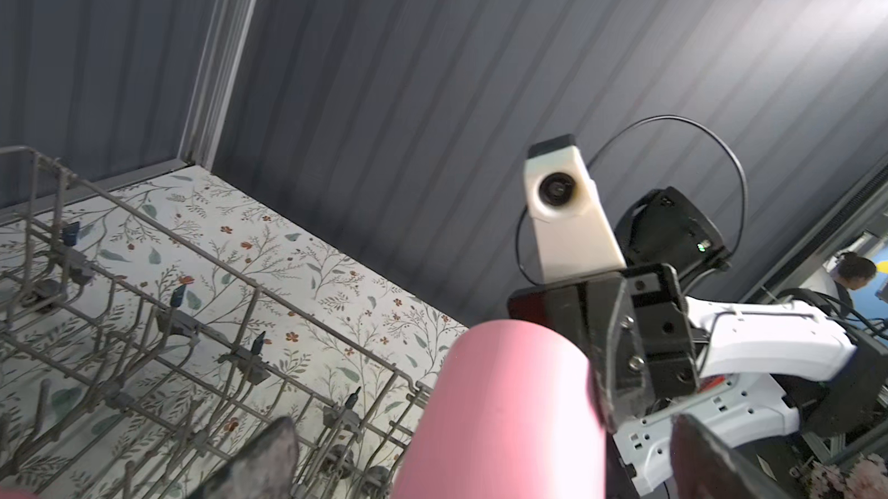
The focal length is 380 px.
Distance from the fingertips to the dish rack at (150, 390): 16.3 inches.
